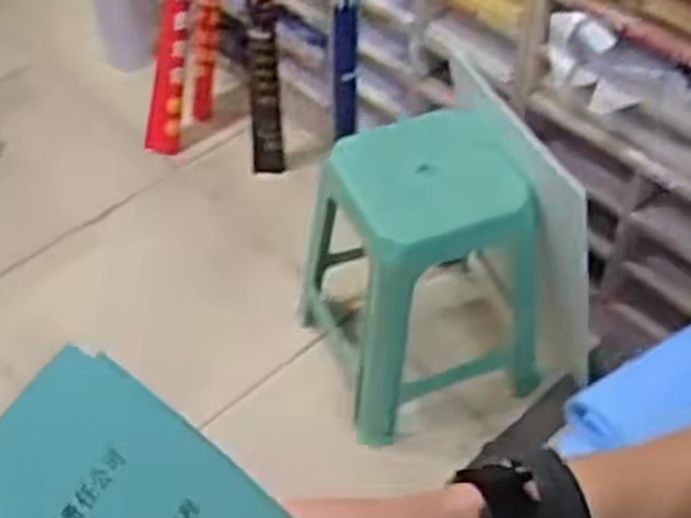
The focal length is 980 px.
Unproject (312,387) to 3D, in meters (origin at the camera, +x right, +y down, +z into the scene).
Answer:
(-0.068, 0.264, 2.011)

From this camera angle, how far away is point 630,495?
1.606ft

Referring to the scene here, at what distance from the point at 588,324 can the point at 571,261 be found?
0.646ft

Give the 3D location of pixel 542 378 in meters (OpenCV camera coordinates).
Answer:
(0.401, 0.244, 2.019)

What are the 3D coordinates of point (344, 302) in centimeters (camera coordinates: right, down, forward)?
(-0.2, 9.5, 212.5)

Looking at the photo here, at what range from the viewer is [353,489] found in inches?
75.25

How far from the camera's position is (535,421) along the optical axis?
80.16 inches

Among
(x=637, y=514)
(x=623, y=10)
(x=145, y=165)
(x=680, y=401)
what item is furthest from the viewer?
(x=145, y=165)

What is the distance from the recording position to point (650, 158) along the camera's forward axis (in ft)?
5.73

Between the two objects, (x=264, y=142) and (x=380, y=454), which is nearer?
(x=380, y=454)

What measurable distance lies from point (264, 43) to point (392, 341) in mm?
979

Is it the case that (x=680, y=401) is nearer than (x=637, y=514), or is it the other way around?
(x=637, y=514)

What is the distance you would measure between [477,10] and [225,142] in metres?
0.94

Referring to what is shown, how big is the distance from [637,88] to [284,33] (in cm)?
102.6

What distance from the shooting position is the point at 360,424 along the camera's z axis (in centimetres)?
186.2

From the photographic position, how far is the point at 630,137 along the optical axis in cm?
173.7

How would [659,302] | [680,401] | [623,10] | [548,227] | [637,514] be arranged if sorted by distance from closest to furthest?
[637,514]
[680,401]
[623,10]
[548,227]
[659,302]

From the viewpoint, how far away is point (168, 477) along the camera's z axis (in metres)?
0.42

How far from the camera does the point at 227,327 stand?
2.26 m

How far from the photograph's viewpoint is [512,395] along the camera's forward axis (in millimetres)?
1996

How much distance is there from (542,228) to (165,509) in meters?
1.50

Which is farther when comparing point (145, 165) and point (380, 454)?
point (145, 165)

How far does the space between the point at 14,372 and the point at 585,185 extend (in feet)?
3.71
